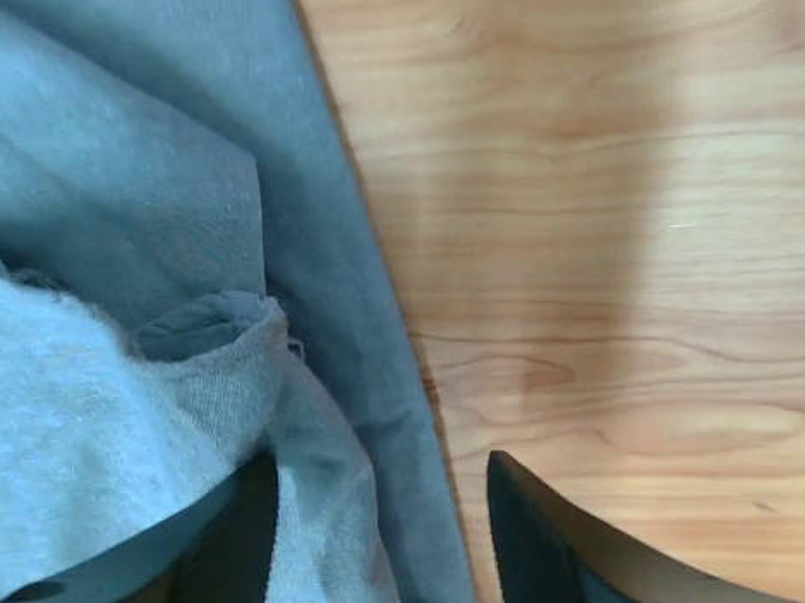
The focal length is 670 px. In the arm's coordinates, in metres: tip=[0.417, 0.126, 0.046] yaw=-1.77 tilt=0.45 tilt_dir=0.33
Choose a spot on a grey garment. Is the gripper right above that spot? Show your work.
Grey garment: pixel (48, 117)
Where the gripper would land: (399, 432)
Gap right in the picture ≈ -0.073 m
Gap up in the picture ≈ 0.072 m
Picture right, in the arm's axes = (cos(yaw), sin(yaw)) = (cos(-1.77), sin(-1.77)) = (-0.198, -0.980)
Picture up, in the arm's axes = (-sin(yaw), cos(yaw)) = (0.980, -0.198)
Move = gap right · picture right + gap up · picture up = -0.073 · (-0.198, -0.980) + 0.072 · (0.980, -0.198) = (0.085, 0.057) m
Goal = tip + move = (0.417, 0.126) + (0.085, 0.057) = (0.502, 0.183) m
Distance to move = √(0.085² + 0.057²) = 0.102 m
Lined up (within 0.02 m)? 0.102 ≥ 0.02, so no
